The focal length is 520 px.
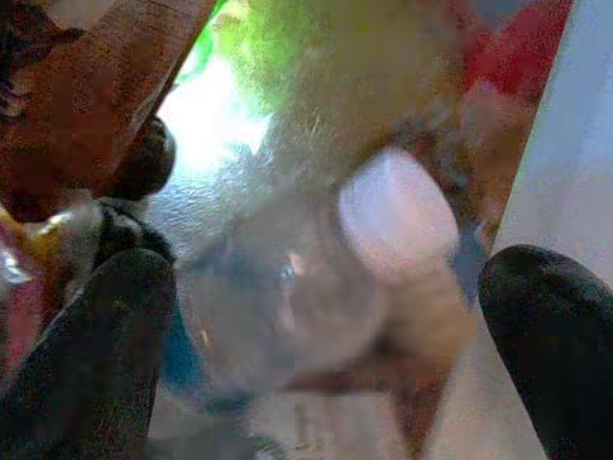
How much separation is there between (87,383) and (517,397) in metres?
0.08

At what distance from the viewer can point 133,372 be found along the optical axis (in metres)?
0.07

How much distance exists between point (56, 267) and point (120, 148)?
0.09 meters

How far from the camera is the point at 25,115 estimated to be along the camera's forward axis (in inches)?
10.95

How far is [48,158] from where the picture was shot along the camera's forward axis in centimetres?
30.0

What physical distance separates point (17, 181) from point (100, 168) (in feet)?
0.16

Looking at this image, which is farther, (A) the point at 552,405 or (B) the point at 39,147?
(B) the point at 39,147

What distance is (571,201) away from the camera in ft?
0.37

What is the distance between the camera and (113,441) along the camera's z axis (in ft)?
0.22

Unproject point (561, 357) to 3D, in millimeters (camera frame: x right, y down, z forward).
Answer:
(38, 19, 76)

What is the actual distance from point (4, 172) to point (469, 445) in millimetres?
295

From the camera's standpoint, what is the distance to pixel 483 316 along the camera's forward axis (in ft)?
0.33

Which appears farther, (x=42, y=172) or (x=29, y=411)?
(x=42, y=172)

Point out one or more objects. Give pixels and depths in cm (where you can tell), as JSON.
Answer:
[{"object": "clear plastic bottle", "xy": [258, 320]}, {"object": "brown packet", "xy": [53, 80], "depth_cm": 27.0}, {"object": "white cap", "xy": [394, 211]}]

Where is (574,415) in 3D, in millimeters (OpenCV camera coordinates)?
(38, 27, 73)

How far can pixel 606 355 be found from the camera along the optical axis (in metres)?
0.07

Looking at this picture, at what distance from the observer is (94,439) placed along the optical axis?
0.06 metres

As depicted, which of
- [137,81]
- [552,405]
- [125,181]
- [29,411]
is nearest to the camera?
[29,411]
